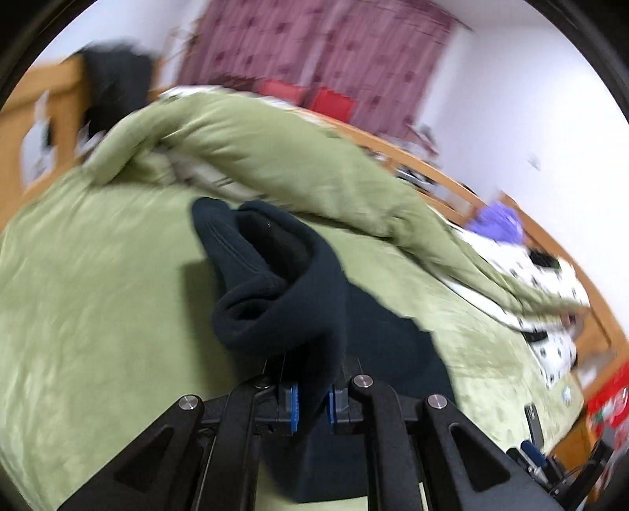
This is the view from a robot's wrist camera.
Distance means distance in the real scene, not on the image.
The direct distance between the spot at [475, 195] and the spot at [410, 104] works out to 58.4 inches.
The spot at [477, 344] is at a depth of 19.4 inches.
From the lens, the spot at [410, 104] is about 72.9 inches away.
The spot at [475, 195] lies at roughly 42.9 inches from the camera.
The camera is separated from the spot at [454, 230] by 29.5 inches.
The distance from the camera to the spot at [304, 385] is 3.2 inches.
